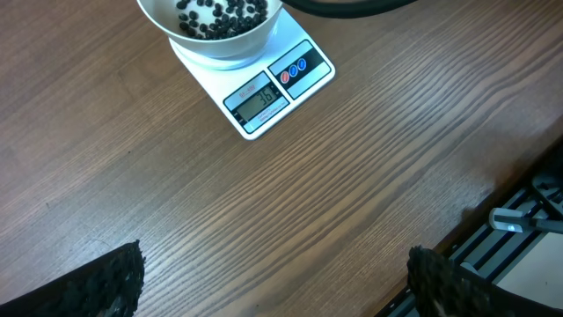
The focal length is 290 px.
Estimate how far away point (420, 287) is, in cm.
9.3
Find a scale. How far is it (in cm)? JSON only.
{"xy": [257, 92], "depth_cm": 36.2}
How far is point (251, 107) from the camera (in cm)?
36.0
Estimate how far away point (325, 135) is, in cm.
37.7
